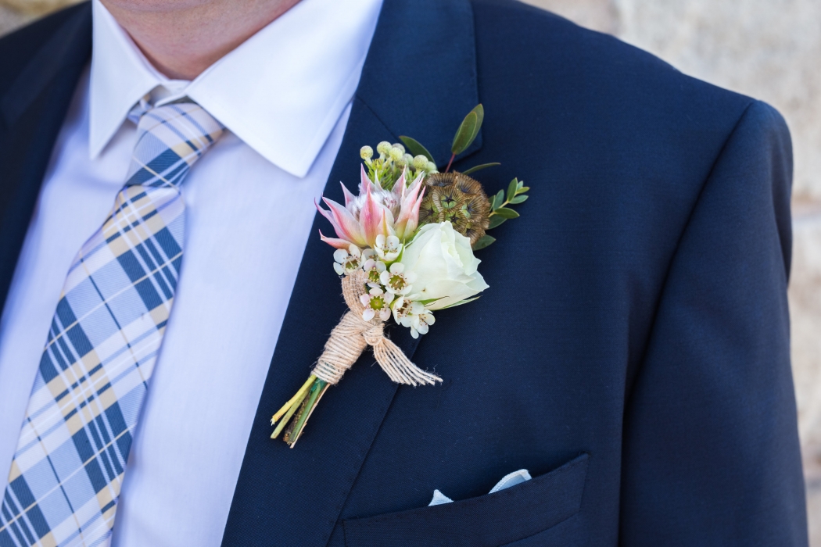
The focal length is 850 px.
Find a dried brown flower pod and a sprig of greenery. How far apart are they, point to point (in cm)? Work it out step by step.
Dried brown flower pod: at (456, 203), depth ~ 32.6 cm
Sprig of greenery: at (503, 209), depth ~ 34.3 cm
Difference across the image ~ 2.0 cm
Depth difference = 34.3 - 32.6 = 1.7 cm
Distance = sqrt(difference across the image**2 + depth difference**2) = sqrt(2.0**2 + 1.7**2) = 2.6 cm
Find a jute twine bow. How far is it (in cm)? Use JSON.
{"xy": [361, 338], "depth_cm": 33.3}
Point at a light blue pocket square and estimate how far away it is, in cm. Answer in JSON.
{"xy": [496, 488], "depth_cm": 34.4}
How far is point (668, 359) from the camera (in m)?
0.354
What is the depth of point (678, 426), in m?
0.357
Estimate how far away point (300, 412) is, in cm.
33.9
